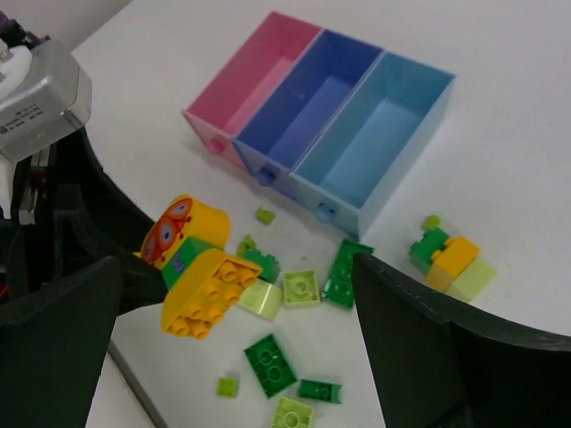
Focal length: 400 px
1. Sorting detections by x ascending, would the orange-yellow brick located at 451,260 come after or before an object sitting exactly at the image centre?
after
2. Which direction, left or right, would you tug the orange-yellow brick located at 451,260 to get it farther from the middle of the image?
right
